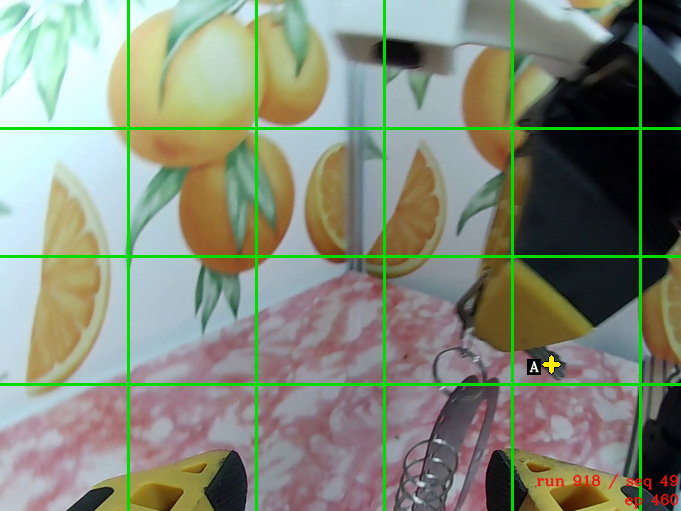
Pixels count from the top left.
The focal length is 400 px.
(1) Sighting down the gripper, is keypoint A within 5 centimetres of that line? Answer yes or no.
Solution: No.
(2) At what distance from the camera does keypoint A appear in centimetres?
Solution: About 13.4 centimetres.
